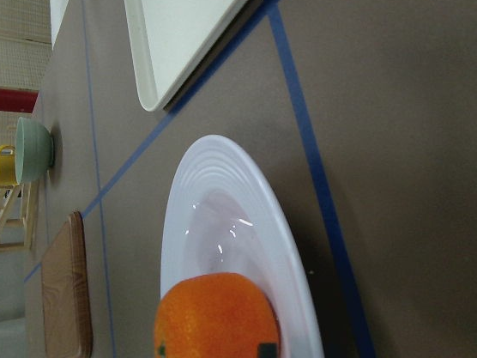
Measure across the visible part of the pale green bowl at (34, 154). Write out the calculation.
True span ~ 11.8 cm
Edge pixels: (34, 120), (34, 179)
Span in pixels = 179 - 120 = 59 px
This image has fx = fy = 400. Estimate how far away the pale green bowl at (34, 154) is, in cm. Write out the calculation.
Distance from the camera = focal length * true span / span in pixels = 400 * 11.8 / 59 = 80.0 cm
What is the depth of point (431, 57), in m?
0.16
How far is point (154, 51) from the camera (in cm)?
38.8
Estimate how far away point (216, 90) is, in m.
0.30
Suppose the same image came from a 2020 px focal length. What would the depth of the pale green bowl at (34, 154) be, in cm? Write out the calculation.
Distance from the camera = focal length * true span / span in pixels = 2020 * 11.8 / 59 = 404.0 cm
